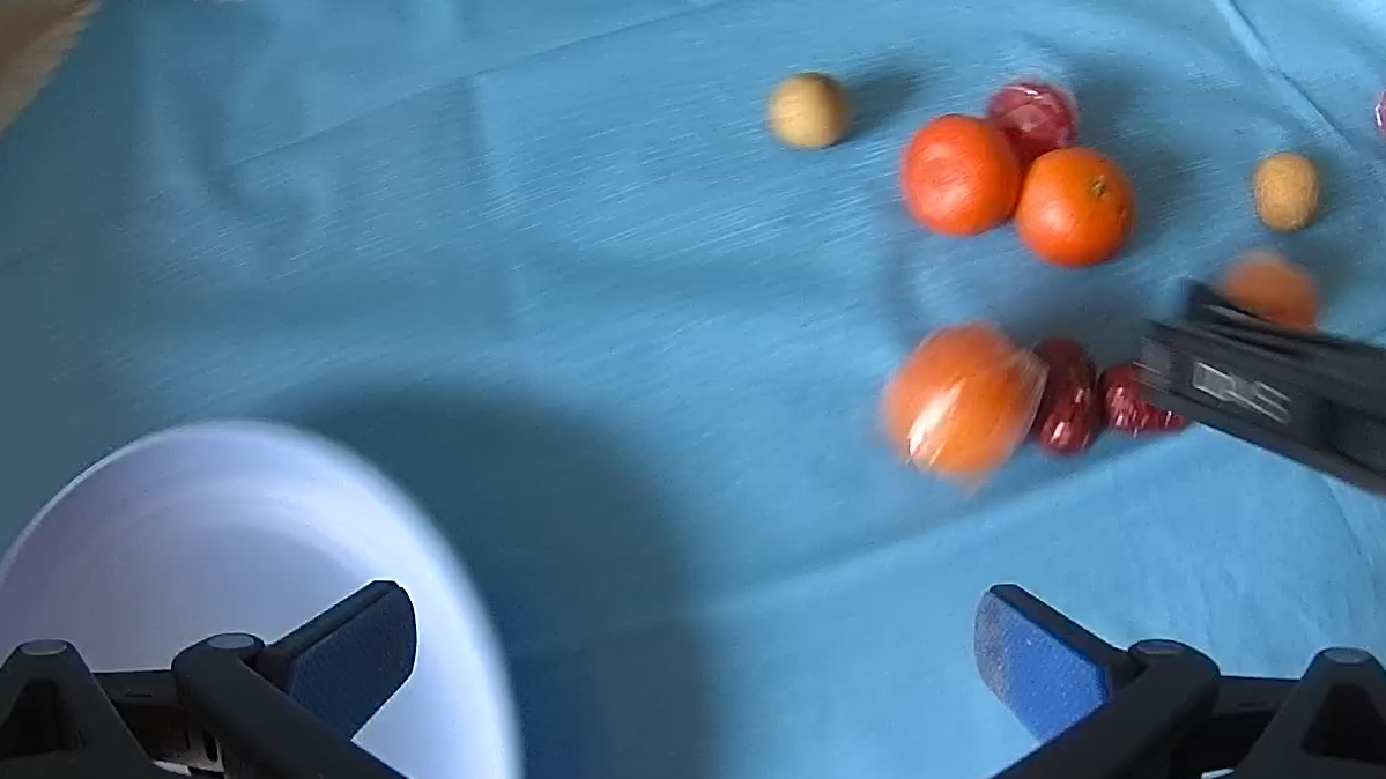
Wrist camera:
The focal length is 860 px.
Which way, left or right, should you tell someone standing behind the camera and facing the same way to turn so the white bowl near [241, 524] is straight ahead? Left
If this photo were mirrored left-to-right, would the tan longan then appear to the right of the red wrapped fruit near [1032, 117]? Yes
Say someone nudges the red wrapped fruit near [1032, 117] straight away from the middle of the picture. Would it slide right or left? Right
